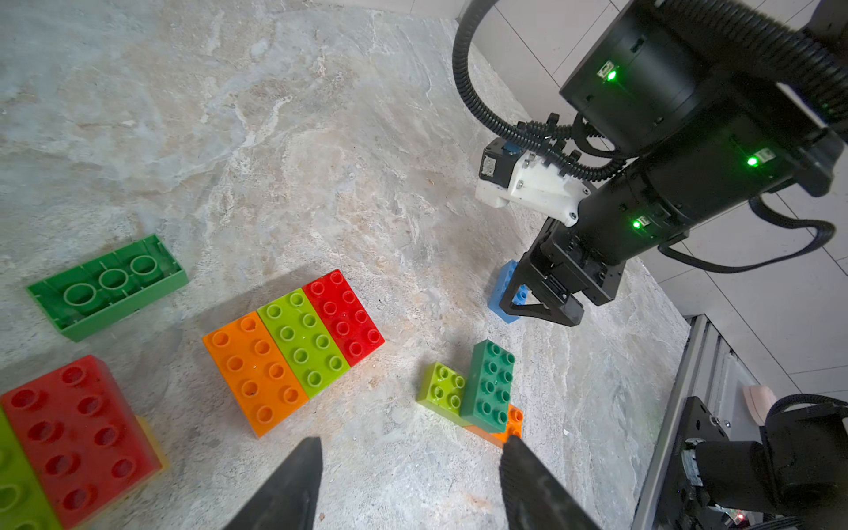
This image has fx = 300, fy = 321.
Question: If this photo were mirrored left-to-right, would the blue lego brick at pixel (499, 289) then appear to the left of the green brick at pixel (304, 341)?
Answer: Yes.

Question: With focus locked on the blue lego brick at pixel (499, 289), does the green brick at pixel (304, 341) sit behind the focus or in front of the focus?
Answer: In front of the focus.

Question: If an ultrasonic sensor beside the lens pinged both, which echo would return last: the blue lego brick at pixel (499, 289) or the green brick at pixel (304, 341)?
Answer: The blue lego brick.

